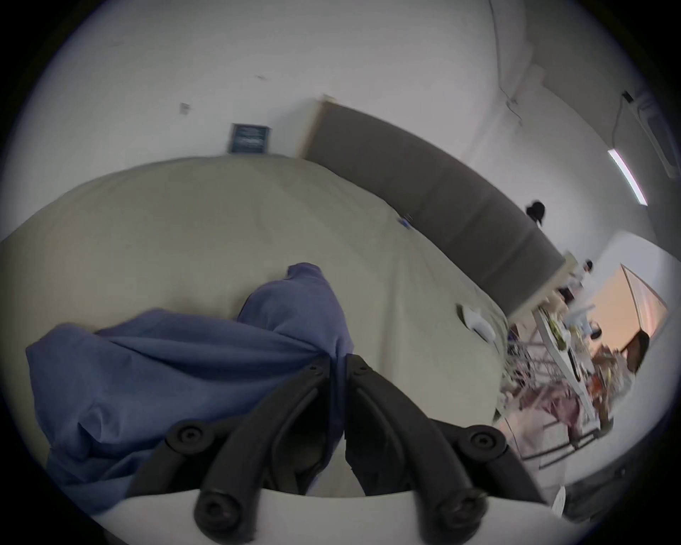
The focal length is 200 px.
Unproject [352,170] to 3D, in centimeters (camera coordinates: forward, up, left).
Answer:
(71.3, 40.0, -4.3)

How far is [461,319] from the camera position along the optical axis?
1.419 feet

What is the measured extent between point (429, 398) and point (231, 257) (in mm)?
385

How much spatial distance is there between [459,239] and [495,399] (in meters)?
0.465

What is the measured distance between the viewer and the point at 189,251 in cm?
26.1

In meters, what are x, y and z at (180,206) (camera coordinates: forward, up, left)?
(0.319, 0.140, 0.335)

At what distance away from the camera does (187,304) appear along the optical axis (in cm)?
20.7

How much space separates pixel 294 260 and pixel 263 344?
224 millimetres

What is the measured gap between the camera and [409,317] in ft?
1.176

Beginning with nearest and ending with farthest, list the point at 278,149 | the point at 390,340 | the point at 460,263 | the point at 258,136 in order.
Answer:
the point at 390,340 < the point at 460,263 < the point at 258,136 < the point at 278,149

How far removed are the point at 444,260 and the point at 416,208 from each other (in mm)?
193

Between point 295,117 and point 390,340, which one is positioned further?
point 295,117

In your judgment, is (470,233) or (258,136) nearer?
(470,233)

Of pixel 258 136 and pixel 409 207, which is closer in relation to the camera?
pixel 409 207

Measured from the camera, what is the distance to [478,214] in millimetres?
499

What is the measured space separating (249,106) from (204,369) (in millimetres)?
905

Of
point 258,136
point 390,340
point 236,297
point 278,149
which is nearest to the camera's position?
point 236,297

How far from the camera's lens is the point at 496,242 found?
48.8 centimetres

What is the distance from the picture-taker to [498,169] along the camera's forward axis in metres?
2.940

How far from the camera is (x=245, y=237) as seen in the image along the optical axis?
1.094 feet

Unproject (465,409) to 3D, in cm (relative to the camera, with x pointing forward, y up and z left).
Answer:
(26.4, -24.8, -22.7)

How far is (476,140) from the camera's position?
2.973 meters

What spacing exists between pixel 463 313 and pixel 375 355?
0.308 m
